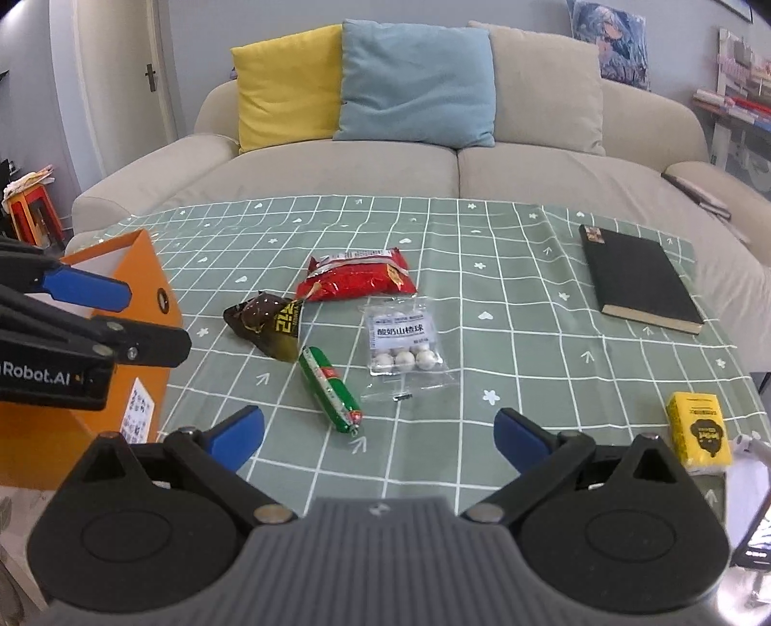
If the red packet at pixel (356, 279) were stacked directly on top of the black notebook, which way would the red packet at pixel (356, 279) have to shift sideways in the image: left or right? -> right
Which side of the black notebook, right or left as the camera sees it, would you poke so that it slides closer to the red packet at pixel (356, 279)? -> right
